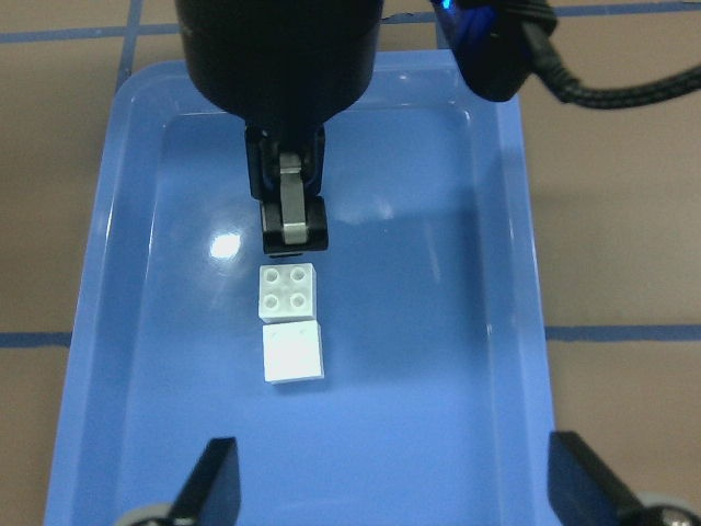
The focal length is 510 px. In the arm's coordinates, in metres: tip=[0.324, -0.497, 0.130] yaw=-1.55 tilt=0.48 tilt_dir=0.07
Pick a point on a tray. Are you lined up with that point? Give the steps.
Tray: at (424, 426)
Going straight down, the gripper lands at: (382, 451)
Error right in the image ≈ 0.024 m
Error up in the image ≈ 0.013 m
Image right, in the arm's axes = (cos(yaw), sin(yaw)) = (cos(-1.55), sin(-1.55)) = (0.021, -1.000)
Image up, in the arm's axes = (-sin(yaw), cos(yaw)) = (1.000, 0.021)
Move = error right × image right + error up × image up = 0.024 × (0.021, -1.000) + 0.013 × (1.000, 0.021) = (0.014, -0.024) m
Goal = tip + move = (0.324, -0.497) + (0.014, -0.024) = (0.338, -0.521) m
Distance to move = √(0.014² + (-0.024)²) = 0.028 m
Lined up (within 0.02 m)? 0.028 ≥ 0.02, so no
